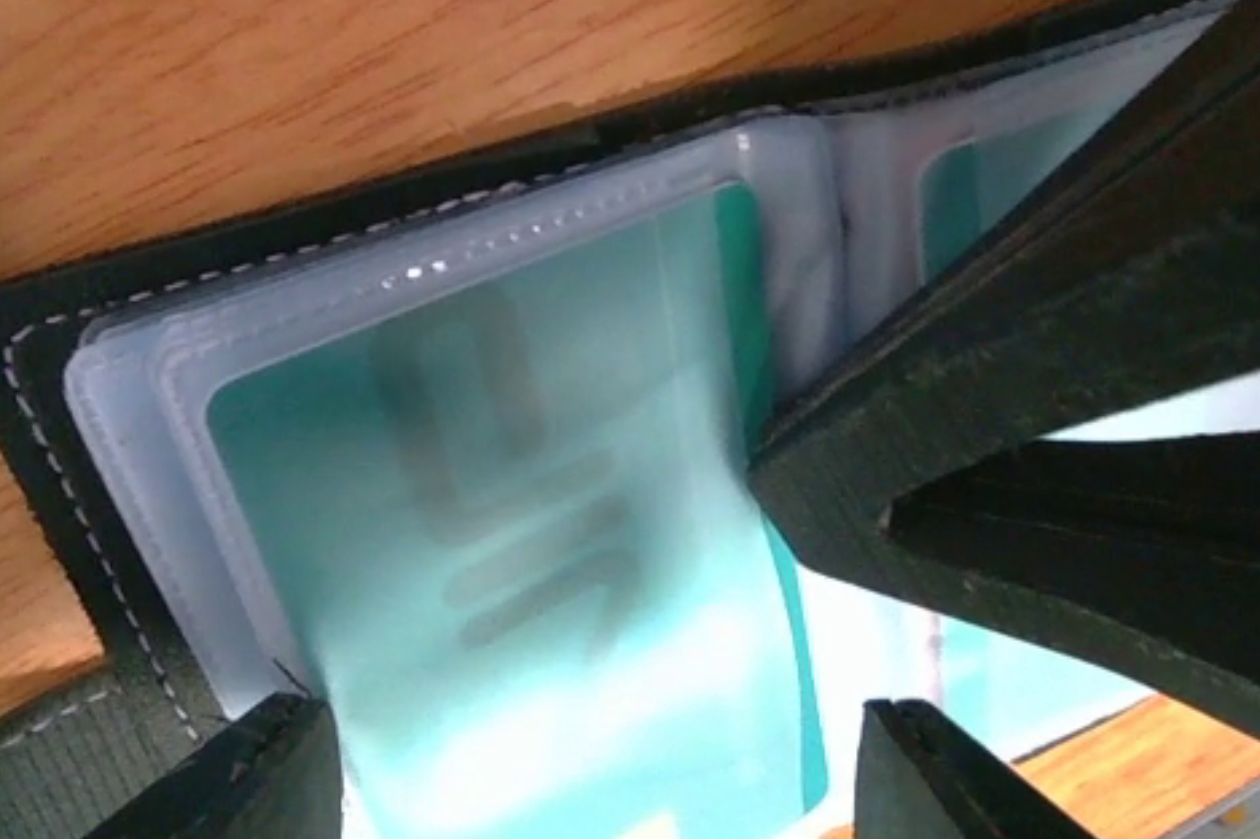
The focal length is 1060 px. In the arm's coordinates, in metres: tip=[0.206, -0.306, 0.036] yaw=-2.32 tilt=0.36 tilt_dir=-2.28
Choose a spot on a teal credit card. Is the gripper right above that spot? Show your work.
Teal credit card: pixel (535, 590)
Spot straight below the gripper: (551, 661)
Error right in the image ≈ -0.001 m
Error up in the image ≈ 0.009 m
Image right, in the arm's axes = (cos(yaw), sin(yaw)) = (cos(-2.32), sin(-2.32)) = (-0.681, -0.732)
Image up, in the arm's axes = (-sin(yaw), cos(yaw)) = (0.732, -0.681)
Move = error right × image right + error up × image up = -0.001 × (-0.681, -0.732) + 0.009 × (0.732, -0.681) = (0.007, -0.005) m
Goal = tip + move = (0.206, -0.306) + (0.007, -0.005) = (0.213, -0.311) m
Distance to move = √(0.007² + (-0.005)²) = 0.009 m
Lined up (within 0.02 m)? 0.009 < 0.02, so yes
